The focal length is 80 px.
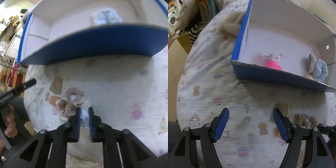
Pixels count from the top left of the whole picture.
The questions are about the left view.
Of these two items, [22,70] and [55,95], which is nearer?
[55,95]

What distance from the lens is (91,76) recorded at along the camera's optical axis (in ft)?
0.542

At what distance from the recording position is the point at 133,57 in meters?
0.128

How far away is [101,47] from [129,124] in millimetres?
132

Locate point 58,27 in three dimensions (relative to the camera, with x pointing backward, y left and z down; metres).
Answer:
(-0.239, 0.097, -0.220)

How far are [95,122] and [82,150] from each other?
11.3cm

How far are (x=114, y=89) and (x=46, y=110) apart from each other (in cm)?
18.9

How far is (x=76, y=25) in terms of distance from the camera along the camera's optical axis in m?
0.199

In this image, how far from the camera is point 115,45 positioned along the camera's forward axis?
0.100 meters

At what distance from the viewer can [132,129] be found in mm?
97

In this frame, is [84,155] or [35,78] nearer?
[84,155]

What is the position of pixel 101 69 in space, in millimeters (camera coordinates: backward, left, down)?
(-158, -35, -30)

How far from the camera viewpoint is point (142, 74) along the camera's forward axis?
11.4cm

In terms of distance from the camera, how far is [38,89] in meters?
0.251

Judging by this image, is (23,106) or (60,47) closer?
(60,47)

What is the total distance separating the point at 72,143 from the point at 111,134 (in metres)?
0.134

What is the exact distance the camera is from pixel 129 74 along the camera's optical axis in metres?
0.127
